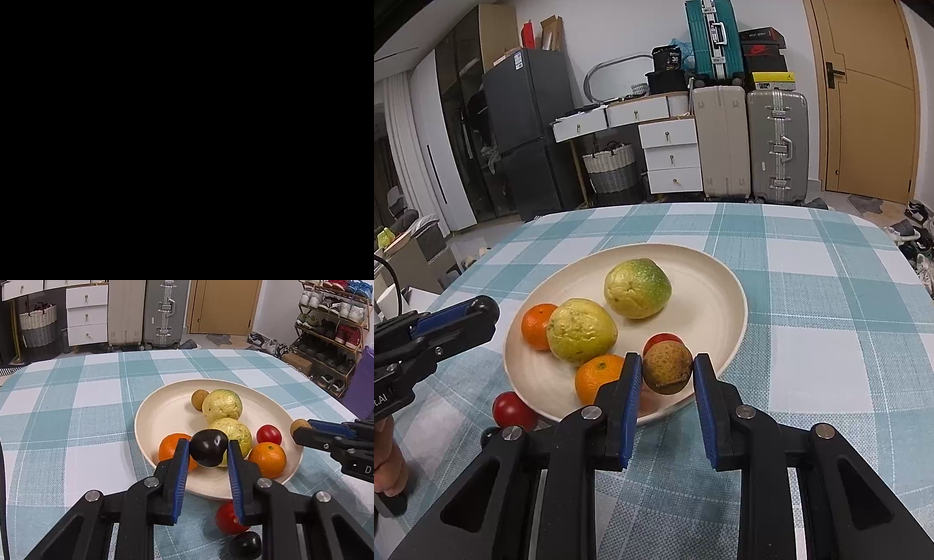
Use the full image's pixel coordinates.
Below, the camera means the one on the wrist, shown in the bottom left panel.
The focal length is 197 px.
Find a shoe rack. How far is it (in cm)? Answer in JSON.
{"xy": [331, 322], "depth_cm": 160.5}
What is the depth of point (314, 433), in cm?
16.5
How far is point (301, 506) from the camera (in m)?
0.061
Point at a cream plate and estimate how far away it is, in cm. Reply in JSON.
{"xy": [162, 417], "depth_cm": 26.1}
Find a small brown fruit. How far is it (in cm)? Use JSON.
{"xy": [199, 396], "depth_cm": 28.9}
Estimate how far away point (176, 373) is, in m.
0.389
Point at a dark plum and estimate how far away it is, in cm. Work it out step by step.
Position in the image: (207, 447)
Edges: (200, 465), (214, 429)
Span in pixels = sqrt((214 - 200)**2 + (465 - 429)**2) = 39 px
Physical span ~ 2.5 cm
Distance from the camera = focal length * physical span / span in pixels = 197 * 2.5 / 39 = 12.6 cm
